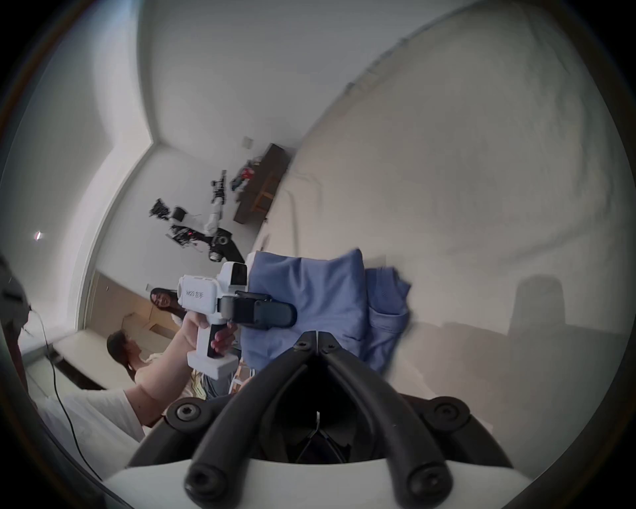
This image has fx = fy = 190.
Checking: how far is point (428, 231) from my camera right now? Answer in a sentence. -> The z-distance from the camera to point (428, 231) is 0.6 feet.
How far off is point (271, 174) from point (166, 238)? Answer in a sentence. -> distance from point (166, 238) to point (271, 174) is roughly 5.0 feet
point (166, 238) further than 3 feet from cam -> yes
Which is farther from the spot the photo was taken from, point (271, 174) or point (448, 123)? Answer in a sentence. -> Given point (271, 174) and point (448, 123), the farther one from the lens is point (271, 174).
What's the depth of point (165, 248) in this frame? Answer in a sentence. -> Point (165, 248) has a depth from the camera of 5.8 feet.
How far away from the viewer does point (214, 141) sit? Answer in a sentence. -> Looking through the camera, point (214, 141) is about 5.4 feet away.
